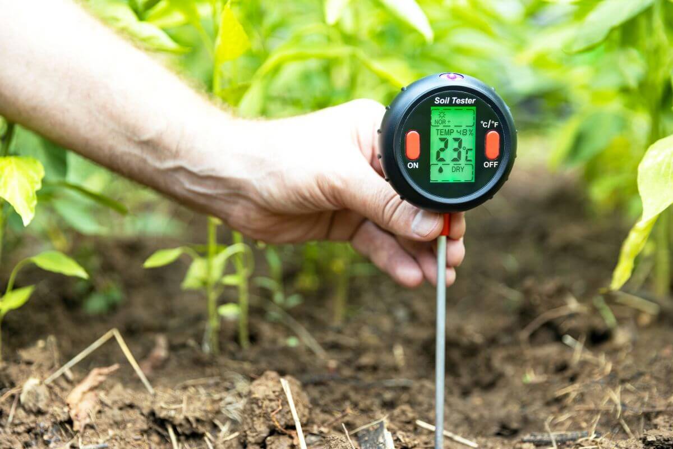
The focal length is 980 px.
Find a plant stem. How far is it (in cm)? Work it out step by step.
Pixel: (211, 289)
Opposite edges: (211, 216), (212, 353)
Apparent size = sqrt((212 - 211)^2 + (353 - 216)^2) = 137 px
Physical size ≈ 8.6 cm
Distance = focal length * physical size / apparent size = 980 * 8.6 / 137 = 61.5 cm
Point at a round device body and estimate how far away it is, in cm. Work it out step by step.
Pixel: (447, 142)
Opposite edges: (416, 205), (477, 80)
Apparent size = sqrt((477 - 416)^2 + (205 - 80)^2) = 139 px
Physical size ≈ 6.9 cm
Distance = focal length * physical size / apparent size = 980 * 6.9 / 139 = 48.6 cm
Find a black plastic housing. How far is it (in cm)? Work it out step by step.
Pixel: (396, 141)
Opposite edges: (411, 202), (473, 77)
Apparent size = sqrt((473 - 411)^2 + (202 - 77)^2) = 140 px
Physical size ≈ 6.9 cm
Distance = focal length * physical size / apparent size = 980 * 6.9 / 140 = 48.3 cm
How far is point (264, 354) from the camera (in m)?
0.628
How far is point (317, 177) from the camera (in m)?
0.529
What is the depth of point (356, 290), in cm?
78.0
